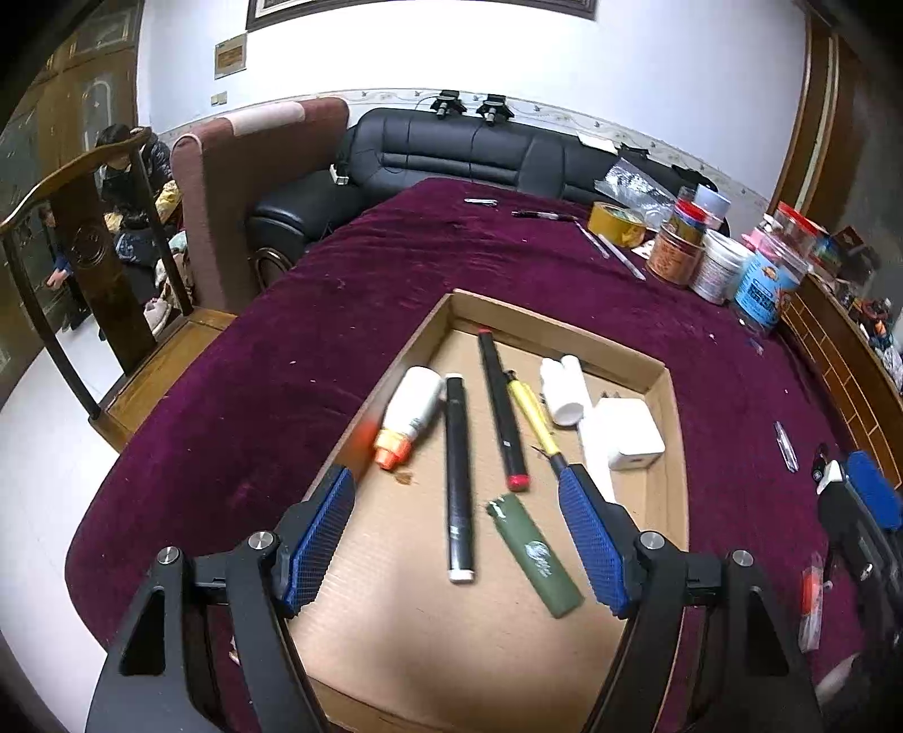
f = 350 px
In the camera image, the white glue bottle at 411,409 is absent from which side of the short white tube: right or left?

Right.

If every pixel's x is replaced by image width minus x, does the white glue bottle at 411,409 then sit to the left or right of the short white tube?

Right.

